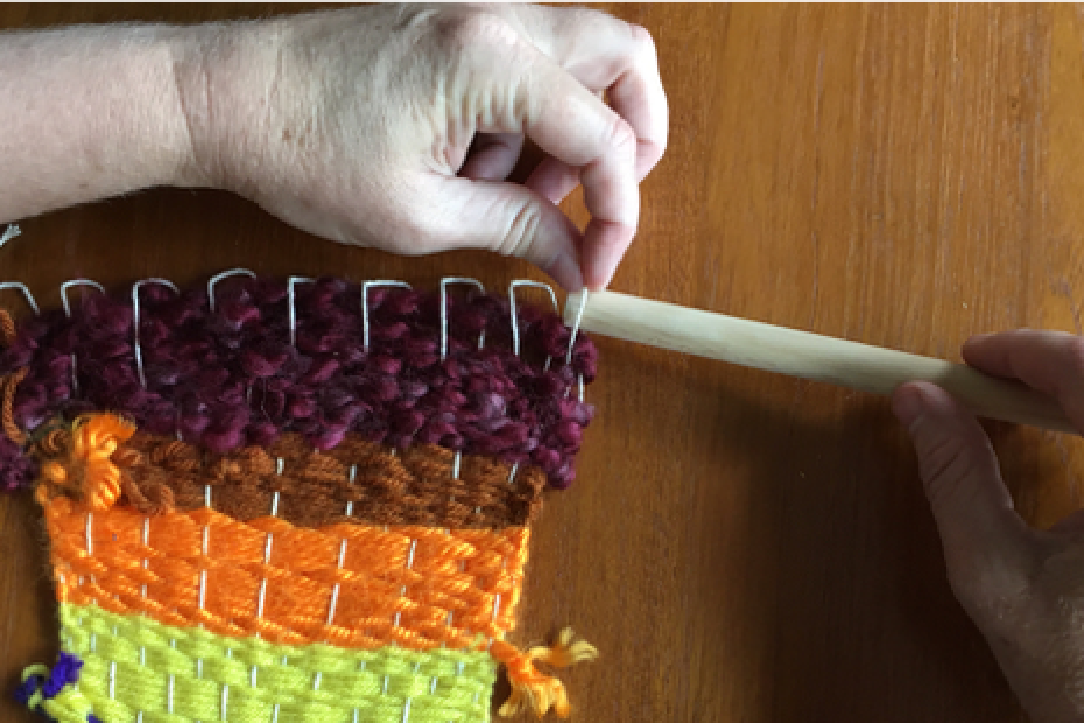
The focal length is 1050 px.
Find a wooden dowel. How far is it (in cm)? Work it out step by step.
Location: (803, 353)
Opposite edges: (569, 302), (1068, 423)
Size in pixels = √((1068 − 569)² + (423 − 302)²) = 513 px
Physical size ≈ 16.5 cm
Distance = focal length × physical size ÷ size in pixels = 1050 × 16.5 ÷ 513 = 33.8 cm
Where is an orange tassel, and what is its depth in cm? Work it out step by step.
Location: (537, 679)
Opposite edges: (500, 707), (586, 642)
Size in pixels = √((586 − 500)² + (707 − 642)²) = 108 px
Physical size ≈ 3.5 cm
Distance = focal length × physical size ÷ size in pixels = 1050 × 3.5 ÷ 108 = 34.0 cm
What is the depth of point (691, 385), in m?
0.36
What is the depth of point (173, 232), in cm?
35.6
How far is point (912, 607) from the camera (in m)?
0.36
